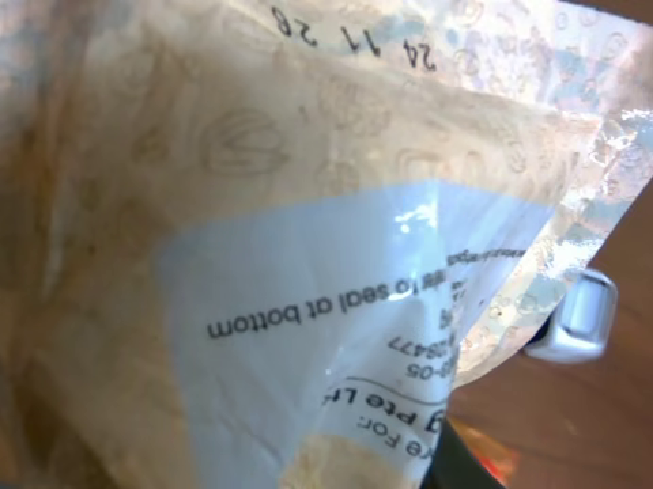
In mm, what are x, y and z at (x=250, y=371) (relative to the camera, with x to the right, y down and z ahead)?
(-9, 14, 50)

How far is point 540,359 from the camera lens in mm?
661

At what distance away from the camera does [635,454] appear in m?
0.69

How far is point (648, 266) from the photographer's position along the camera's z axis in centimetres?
69.5

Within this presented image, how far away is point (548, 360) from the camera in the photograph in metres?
0.67

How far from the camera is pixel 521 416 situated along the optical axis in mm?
616

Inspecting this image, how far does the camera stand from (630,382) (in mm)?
731

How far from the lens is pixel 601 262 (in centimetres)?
70.1

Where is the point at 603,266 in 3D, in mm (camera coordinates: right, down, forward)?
(425, 35, 706)

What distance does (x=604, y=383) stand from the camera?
70.4cm

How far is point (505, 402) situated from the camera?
2.001ft

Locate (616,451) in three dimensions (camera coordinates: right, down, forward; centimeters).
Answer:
(42.6, 30.5, 67.4)
